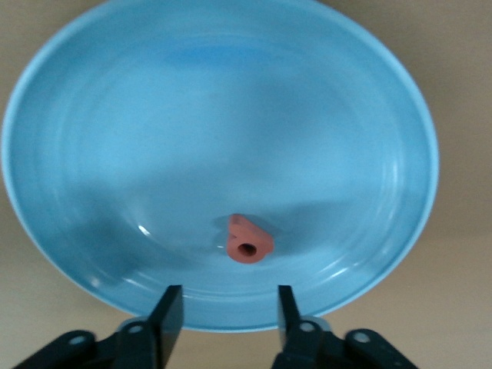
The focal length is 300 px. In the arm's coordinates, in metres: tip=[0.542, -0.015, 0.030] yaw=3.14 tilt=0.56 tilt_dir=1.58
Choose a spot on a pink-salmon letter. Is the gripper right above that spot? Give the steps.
Pink-salmon letter: at (249, 239)
Going straight down, the gripper lands at: (230, 263)
Offset right in the image ≈ 0.012 m
Offset up in the image ≈ 0.022 m
Image right, in the arm's axes = (cos(yaw), sin(yaw)) = (cos(3.14), sin(3.14)) = (-1.000, 0.002)
Image up, in the arm's axes = (-sin(yaw), cos(yaw)) = (-0.002, -1.000)
Move = offset right × image right + offset up × image up = 0.012 × (-1.000, 0.002) + 0.022 × (-0.002, -1.000) = (-0.012, -0.022) m
Goal = tip + move = (0.542, -0.015) + (-0.012, -0.022) = (0.530, -0.037) m
Length of the move = √((-0.012)² + (-0.022)²) = 0.025 m
Lined up (within 0.02 m)? 0.025 ≥ 0.02, so no
